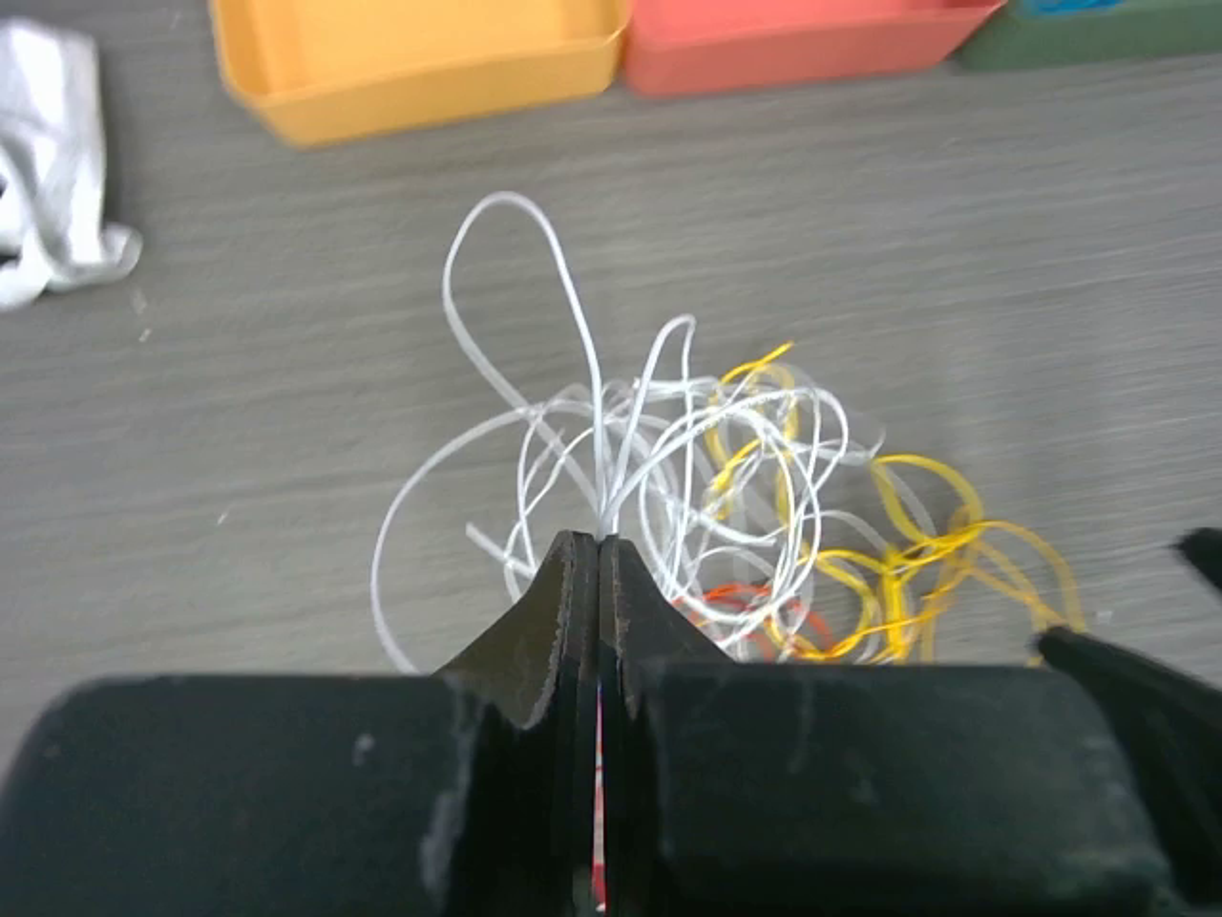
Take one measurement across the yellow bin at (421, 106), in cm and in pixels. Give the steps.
True size ≈ 18.0 cm
Edges: (220, 73), (615, 73)
Size in the image = 615 − 220 = 395 px
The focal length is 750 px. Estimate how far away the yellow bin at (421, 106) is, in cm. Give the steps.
Depth = focal length × true size ÷ size in the image = 750 × 18.0 ÷ 395 = 34.2 cm
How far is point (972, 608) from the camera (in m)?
0.42
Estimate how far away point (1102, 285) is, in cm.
41.7
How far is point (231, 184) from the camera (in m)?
0.38
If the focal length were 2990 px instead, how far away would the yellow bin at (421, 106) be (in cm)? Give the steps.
Depth = focal length × true size ÷ size in the image = 2990 × 18.0 ÷ 395 = 136.3 cm
